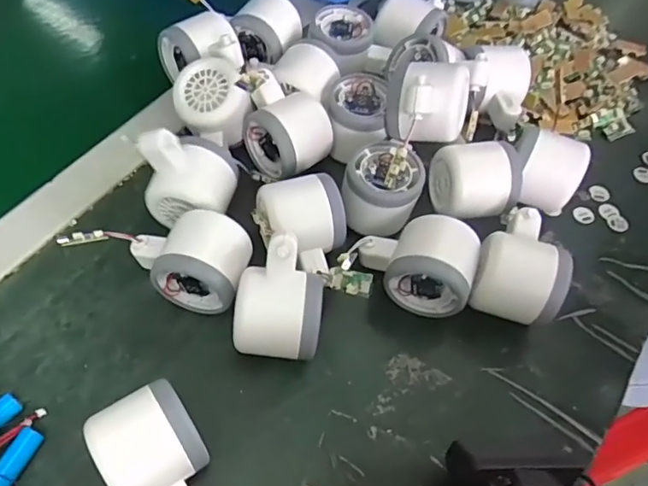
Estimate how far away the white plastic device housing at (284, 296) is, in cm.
34.9
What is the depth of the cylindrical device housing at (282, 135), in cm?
43.4
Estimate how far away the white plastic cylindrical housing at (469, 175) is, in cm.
41.2
